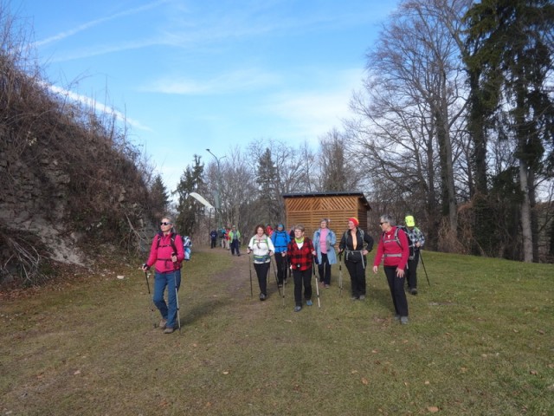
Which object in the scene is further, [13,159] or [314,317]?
[13,159]

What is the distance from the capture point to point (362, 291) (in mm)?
8969

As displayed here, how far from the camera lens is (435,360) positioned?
5.05 meters

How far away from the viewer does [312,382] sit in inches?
179

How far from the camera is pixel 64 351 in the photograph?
592 cm

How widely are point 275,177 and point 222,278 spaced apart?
45725mm

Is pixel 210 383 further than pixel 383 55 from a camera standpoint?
No

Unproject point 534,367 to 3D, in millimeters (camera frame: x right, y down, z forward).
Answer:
(3183, 1974, 4609)

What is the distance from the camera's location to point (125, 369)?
5.12m

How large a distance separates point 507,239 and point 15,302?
26656mm

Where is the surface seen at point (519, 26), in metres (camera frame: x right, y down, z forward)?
(13.00, -9.71, 19.97)

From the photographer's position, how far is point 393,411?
384 centimetres

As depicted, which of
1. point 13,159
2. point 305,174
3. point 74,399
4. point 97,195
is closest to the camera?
point 74,399

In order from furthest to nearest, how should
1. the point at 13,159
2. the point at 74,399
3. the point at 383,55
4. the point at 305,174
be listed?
1. the point at 305,174
2. the point at 383,55
3. the point at 13,159
4. the point at 74,399

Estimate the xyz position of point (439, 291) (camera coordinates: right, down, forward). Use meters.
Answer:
(4.19, 2.16, 9.63)

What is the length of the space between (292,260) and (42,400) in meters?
4.99

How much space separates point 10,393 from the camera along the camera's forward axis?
4.48 meters

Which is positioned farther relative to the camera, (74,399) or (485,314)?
(485,314)

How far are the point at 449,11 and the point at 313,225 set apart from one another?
786 inches

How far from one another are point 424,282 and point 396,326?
5.13 m

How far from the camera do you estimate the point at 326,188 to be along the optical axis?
47875 millimetres

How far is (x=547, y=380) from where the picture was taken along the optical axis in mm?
4230

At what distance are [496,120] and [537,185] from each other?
5307 mm
